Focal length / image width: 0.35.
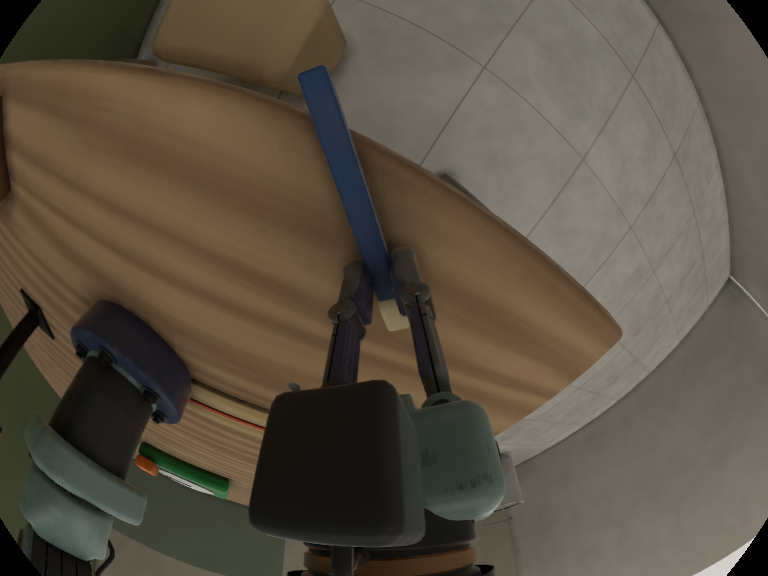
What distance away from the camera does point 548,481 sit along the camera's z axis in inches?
90.89

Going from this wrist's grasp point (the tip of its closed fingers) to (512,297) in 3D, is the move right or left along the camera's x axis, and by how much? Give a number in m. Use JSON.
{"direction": "right", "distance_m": 0.095}

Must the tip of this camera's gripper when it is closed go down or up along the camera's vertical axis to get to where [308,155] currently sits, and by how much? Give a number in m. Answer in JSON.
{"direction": "up", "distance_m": 0.066}

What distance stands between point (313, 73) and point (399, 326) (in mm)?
132

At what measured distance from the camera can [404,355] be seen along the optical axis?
21.3 centimetres

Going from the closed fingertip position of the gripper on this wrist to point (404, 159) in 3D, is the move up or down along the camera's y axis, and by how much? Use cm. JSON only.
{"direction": "up", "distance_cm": 7.3}

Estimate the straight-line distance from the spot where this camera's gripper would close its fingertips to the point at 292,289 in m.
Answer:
0.074

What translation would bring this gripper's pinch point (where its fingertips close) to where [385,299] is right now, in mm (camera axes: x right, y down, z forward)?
(2, 8, 12)

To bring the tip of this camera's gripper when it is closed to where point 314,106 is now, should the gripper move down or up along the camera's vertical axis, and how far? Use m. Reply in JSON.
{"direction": "up", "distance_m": 0.068}

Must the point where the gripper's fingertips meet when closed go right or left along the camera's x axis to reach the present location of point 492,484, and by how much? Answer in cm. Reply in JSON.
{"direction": "right", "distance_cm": 2.1}

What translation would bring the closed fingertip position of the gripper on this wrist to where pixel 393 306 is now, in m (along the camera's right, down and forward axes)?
(0.006, 0.012, 0.013)

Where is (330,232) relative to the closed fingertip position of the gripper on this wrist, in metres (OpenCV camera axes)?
(-0.029, -0.030, 0.021)

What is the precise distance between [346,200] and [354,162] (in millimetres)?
17

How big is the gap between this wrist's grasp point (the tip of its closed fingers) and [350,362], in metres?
0.048

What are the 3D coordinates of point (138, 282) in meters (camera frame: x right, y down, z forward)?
(-0.212, -0.005, 0.164)

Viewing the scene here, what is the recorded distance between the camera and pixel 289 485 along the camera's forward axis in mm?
28

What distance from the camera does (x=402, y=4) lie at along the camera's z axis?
471mm

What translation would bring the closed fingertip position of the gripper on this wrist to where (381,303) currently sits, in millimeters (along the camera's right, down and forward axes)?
(0, 10, 12)

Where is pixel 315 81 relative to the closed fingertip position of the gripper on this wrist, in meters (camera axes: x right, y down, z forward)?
(-0.025, -0.077, -0.050)
